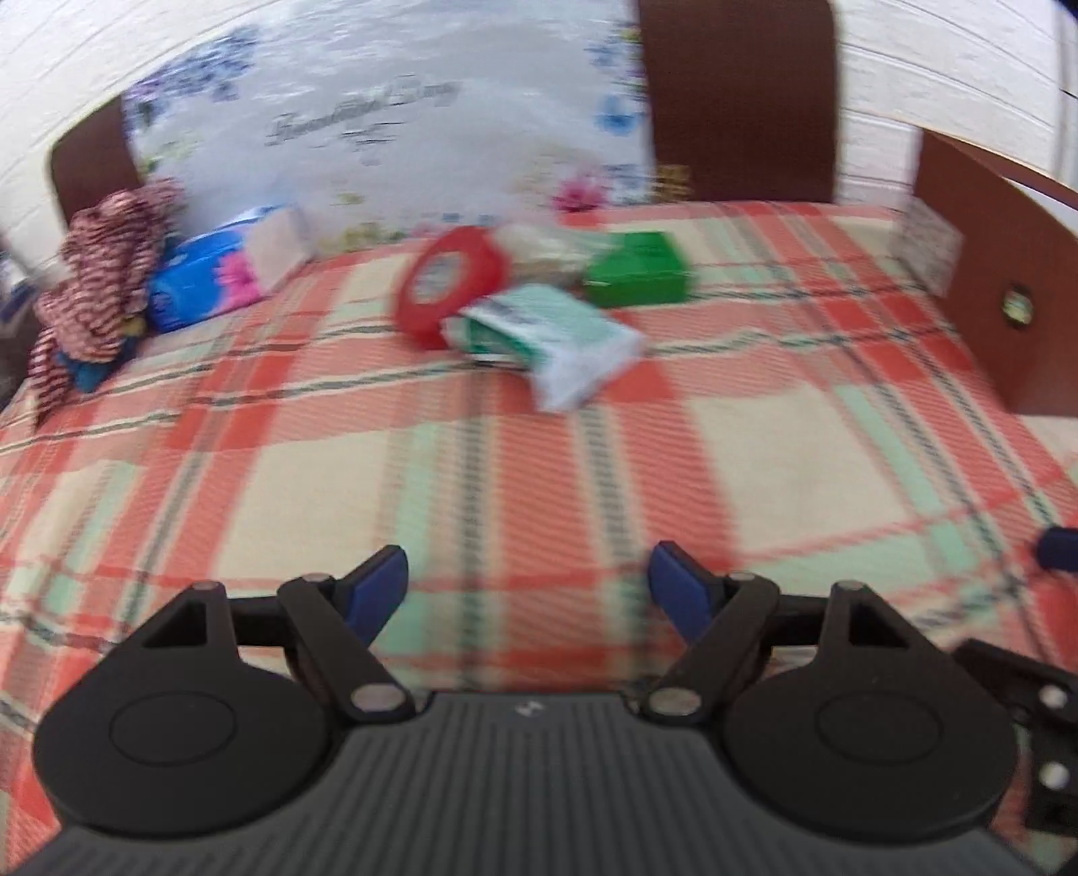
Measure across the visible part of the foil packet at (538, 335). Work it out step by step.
Real size ≈ 6.6 cm
Edge pixels: (486, 299), (606, 382)
Apparent size = √((606 - 486)² + (382 - 299)²) = 146 px
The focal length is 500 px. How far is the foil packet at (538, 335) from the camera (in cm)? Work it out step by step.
Distance from the camera = focal length · real size / apparent size = 500 · 6.6 / 146 = 22.6 cm
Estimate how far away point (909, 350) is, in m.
0.22
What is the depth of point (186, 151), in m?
0.33
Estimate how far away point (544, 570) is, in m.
0.16
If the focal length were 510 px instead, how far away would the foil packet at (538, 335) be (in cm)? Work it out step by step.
Distance from the camera = focal length · real size / apparent size = 510 · 6.6 / 146 = 23.1 cm
